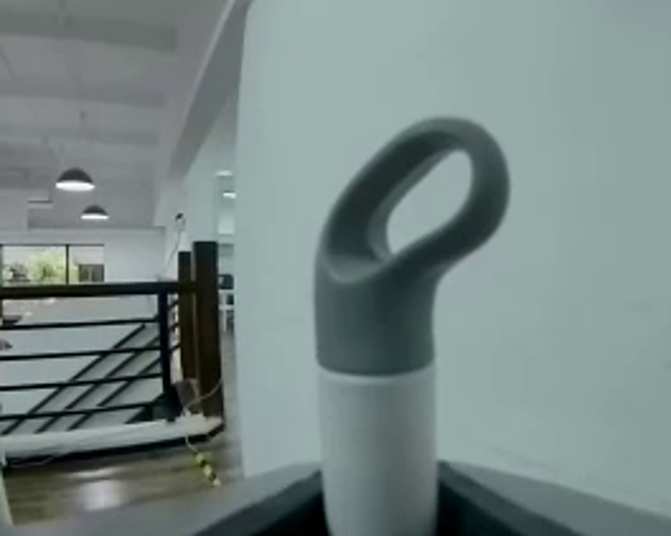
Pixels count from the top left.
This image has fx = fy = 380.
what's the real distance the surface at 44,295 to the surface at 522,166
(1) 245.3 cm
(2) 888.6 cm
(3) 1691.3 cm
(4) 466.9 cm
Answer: (1)
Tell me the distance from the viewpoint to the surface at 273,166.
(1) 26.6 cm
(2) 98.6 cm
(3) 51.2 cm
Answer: (2)
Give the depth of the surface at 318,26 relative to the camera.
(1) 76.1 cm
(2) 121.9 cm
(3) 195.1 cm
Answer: (1)
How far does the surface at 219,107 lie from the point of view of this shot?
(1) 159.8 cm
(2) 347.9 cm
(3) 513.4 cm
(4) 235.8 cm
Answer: (4)
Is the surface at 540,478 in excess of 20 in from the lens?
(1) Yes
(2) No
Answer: (2)
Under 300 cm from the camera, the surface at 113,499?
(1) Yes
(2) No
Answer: (1)
